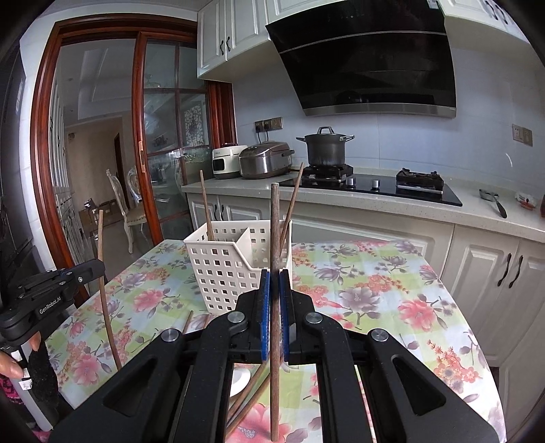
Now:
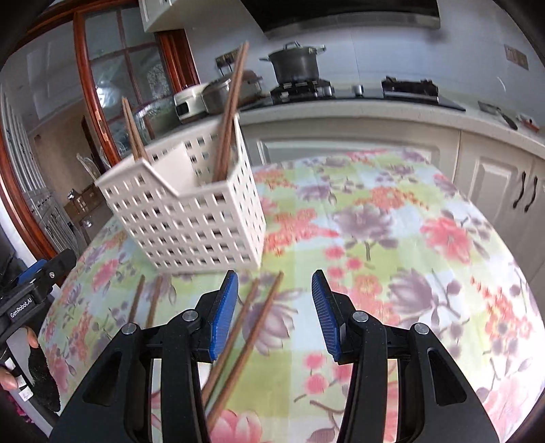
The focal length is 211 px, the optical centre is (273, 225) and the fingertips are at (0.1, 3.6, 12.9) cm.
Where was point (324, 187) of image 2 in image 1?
[335, 270]
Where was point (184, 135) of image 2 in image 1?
[250, 223]
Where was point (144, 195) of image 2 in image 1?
[224, 262]
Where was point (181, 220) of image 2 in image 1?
[245, 283]
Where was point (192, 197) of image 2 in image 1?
[259, 271]
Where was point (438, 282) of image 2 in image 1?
[403, 341]
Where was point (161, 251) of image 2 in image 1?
[219, 298]
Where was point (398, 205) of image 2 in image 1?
[386, 289]
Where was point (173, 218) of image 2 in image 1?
[240, 281]
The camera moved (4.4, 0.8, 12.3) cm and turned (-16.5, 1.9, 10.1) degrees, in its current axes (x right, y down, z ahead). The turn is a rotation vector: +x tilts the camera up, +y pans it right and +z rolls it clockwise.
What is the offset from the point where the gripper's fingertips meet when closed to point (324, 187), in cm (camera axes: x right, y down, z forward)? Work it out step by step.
In image 1: (335, 270)
Lens distortion: too large to triangulate
Depth ~ 33.3 cm
Right of the camera ~ 8.2 cm
Down from the camera ~ -6.2 cm
From the fingertips = (right, down, depth) - fingertips = (8.2, -6.2, 33.3) - (0.1, 3.6, 12.9) = (8.1, -9.8, 20.4) cm
Would closing now pinch that exact spot? no
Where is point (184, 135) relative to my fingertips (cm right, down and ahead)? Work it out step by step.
In image 1: (250, 223)
Lens distortion: too large to triangulate
Depth ~ 20.7 cm
Right of the camera ~ -10.1 cm
Down from the camera ~ -10.1 cm
From the fingertips = (right, down, depth) - fingertips = (-10.1, -10.1, 20.7) - (0.1, 3.6, 12.9) = (-10.2, -13.7, 7.8) cm
Would closing now pinch that exact spot? no
